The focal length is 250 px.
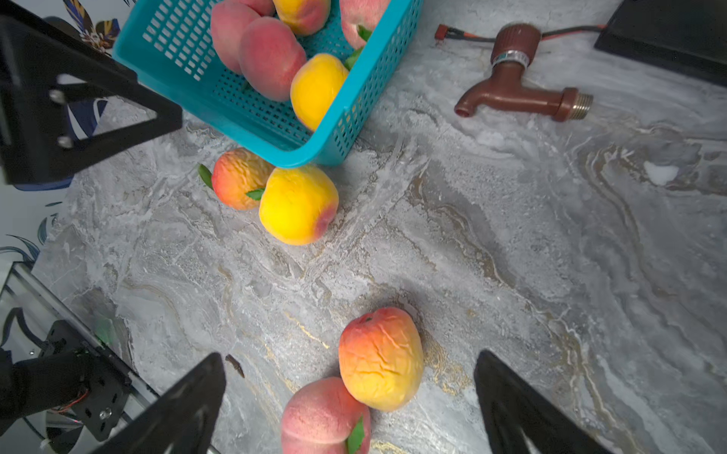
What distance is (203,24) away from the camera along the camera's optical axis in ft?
1.242

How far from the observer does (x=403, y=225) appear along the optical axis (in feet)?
0.883

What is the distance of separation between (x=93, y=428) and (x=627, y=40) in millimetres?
712

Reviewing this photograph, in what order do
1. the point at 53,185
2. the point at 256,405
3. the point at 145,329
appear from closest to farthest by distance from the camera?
the point at 256,405 < the point at 145,329 < the point at 53,185

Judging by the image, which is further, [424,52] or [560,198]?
[424,52]

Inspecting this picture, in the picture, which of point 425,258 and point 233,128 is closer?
point 233,128

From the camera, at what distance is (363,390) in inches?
7.53

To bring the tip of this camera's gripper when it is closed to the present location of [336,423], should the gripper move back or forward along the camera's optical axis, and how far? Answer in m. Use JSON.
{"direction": "forward", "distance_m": 0.100}

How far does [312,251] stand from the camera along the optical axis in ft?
0.974

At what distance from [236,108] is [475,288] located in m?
0.386

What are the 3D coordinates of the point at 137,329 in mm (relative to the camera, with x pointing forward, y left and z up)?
(361, 305, -143)

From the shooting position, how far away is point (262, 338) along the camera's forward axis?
295 mm

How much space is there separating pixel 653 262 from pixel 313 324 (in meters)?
0.302

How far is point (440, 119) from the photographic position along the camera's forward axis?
278 millimetres

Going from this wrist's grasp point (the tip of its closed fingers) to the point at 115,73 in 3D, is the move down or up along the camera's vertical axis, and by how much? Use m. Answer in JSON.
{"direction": "up", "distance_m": 0.135}

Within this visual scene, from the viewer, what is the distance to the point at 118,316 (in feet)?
1.241

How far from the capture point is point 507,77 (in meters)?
0.239

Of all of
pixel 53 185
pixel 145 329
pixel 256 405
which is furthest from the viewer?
pixel 53 185

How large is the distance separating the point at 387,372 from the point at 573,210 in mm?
207

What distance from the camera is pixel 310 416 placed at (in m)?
0.199

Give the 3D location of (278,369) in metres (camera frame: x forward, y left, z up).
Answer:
(0.282, 0.081, -0.152)

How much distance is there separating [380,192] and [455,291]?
122 mm

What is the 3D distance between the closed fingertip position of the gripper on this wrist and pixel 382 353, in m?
0.105

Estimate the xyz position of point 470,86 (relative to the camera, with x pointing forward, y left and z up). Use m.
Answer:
(0.274, -0.128, 0.137)

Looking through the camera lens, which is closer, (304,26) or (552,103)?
(552,103)

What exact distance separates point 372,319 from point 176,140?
41.3 centimetres

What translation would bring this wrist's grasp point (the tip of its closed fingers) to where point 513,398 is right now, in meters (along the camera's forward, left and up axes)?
(-0.020, -0.047, 0.002)
